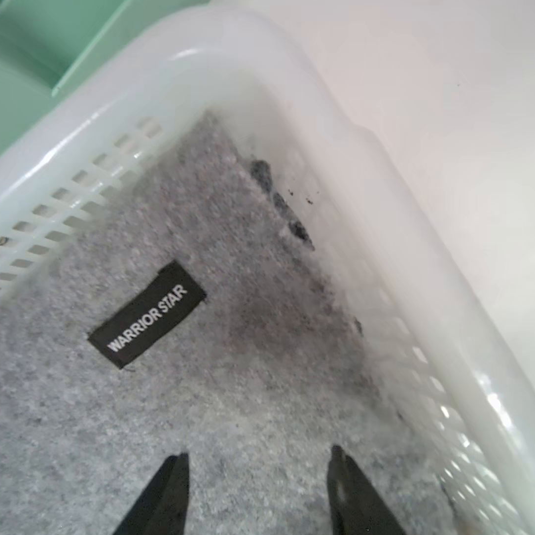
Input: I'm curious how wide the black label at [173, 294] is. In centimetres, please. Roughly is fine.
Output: 2
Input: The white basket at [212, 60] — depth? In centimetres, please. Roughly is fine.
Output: 10
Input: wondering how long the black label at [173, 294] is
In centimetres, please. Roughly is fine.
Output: 5
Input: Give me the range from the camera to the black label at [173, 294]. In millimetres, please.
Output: 128
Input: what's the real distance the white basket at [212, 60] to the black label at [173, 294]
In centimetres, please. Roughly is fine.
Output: 7
